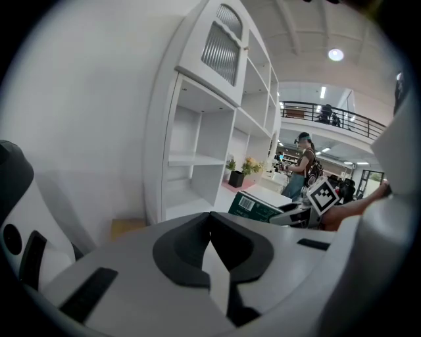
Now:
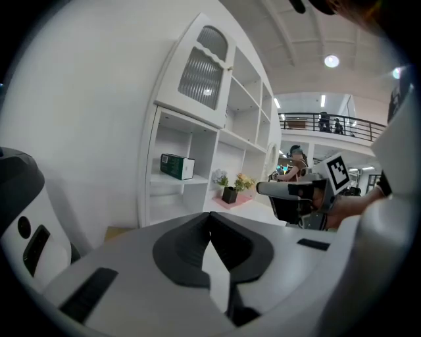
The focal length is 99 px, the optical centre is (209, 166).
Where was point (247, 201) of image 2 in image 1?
[252, 186]
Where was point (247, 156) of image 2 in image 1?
[251, 141]
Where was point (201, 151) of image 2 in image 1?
[215, 131]
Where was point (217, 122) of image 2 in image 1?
[236, 100]
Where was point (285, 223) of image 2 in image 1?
hidden
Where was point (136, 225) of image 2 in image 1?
[143, 215]
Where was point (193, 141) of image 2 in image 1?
[204, 121]
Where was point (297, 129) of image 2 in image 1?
[296, 118]
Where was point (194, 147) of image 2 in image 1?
[205, 128]
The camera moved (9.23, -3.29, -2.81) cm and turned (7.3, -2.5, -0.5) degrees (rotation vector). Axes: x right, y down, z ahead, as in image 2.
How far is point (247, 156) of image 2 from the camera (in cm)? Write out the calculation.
In image 1: (251, 141)
Lens distortion: small
Corrected for the turn = (251, 141) rotated by (-7.3, 2.5, 0.5) degrees = (255, 154)
Shift in x = 255 − 247 = 8 px, too small to triangulate
Depth by eye ≈ 106.6 cm
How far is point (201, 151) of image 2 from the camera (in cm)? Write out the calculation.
In image 1: (215, 131)
Lens distortion: small
Corrected for the turn = (215, 131) rotated by (-7.3, 2.5, 0.5) degrees = (219, 145)
Shift in x = 219 − 201 = 18 px
Pixels from centre = 219 − 209 = 10 px
Depth = (focal length × move right − pixels from centre × move ahead) / shift = (99 × 9.23 − 10 × (-2.81)) / 18 = (913.77 − (-28.1)) / 18 = 941.87 / 18 = 52.3 cm
